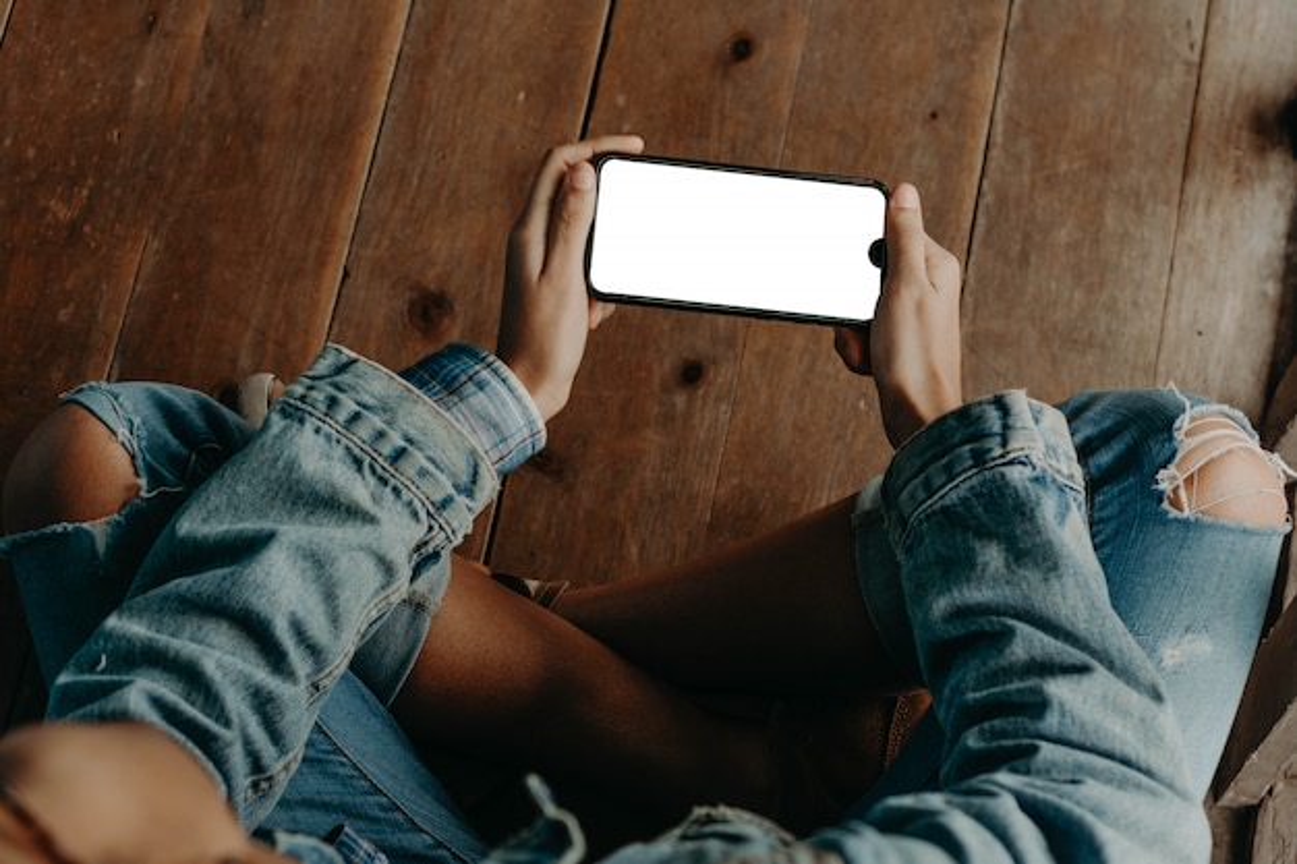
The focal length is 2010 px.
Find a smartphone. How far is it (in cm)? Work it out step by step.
Pixel: (736, 239)
Edges: (593, 226), (883, 255)
Apparent size = √((883 − 593)² + (255 − 226)²) = 291 px
Physical size ≈ 15.0 cm
Distance = focal length × physical size / apparent size = 2010 × 15.0 / 291 = 103.6 cm
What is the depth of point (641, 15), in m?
1.264
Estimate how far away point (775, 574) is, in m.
0.991
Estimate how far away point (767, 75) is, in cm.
125.0
